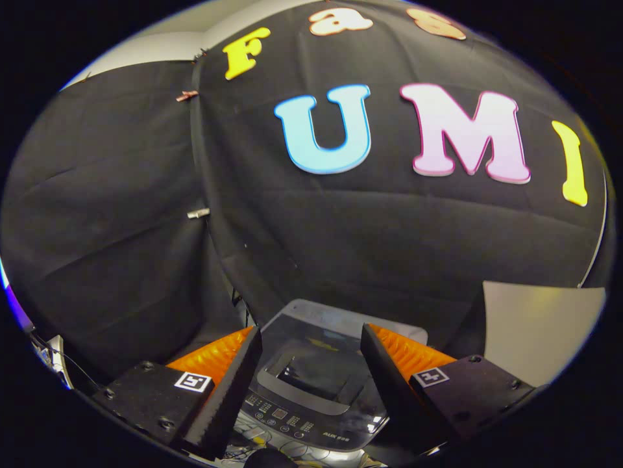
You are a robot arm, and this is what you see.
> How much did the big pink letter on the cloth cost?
The photo doesn't show what the letter cost, so I can't tell.
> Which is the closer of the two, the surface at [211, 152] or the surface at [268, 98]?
surface at [268, 98]
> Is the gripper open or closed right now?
It's open.
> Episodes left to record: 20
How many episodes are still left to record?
There are 20 episodes left to record.
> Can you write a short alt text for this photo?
A fisheye view past a gripper's two fingers toward a dark appliance, with colourful letters on a black cloth backdrop.
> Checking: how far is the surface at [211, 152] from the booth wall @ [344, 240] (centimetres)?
74.0
